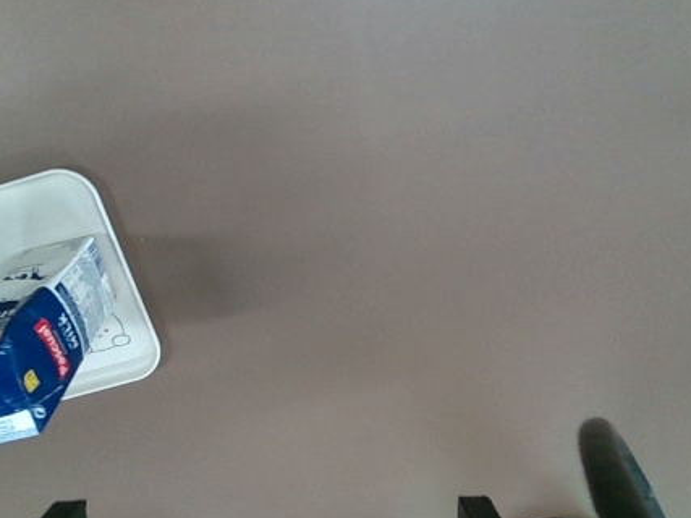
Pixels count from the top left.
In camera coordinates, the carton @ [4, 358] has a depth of 0.393 metres.
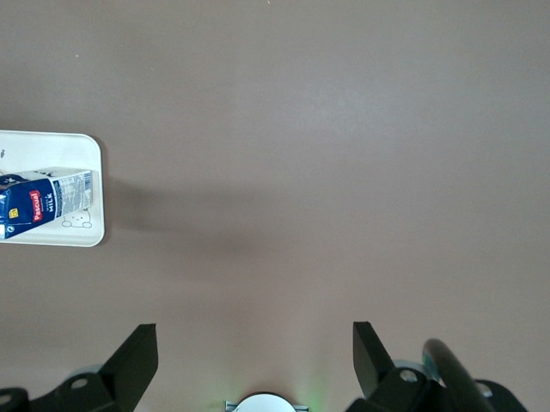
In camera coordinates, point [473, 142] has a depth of 0.613 metres.
